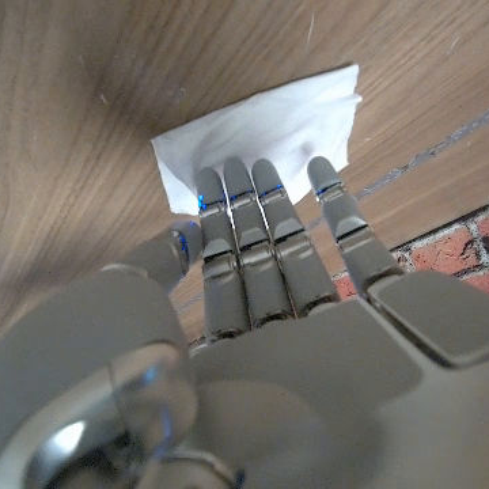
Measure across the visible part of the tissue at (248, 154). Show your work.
Physical size ≈ 11.3 cm
Edges: (161, 180), (352, 124)
Size in the image = √((352 − 161)² + (180 − 124)²) = 199 px
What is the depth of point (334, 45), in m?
0.139
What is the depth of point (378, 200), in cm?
31.0
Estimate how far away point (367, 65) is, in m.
0.153
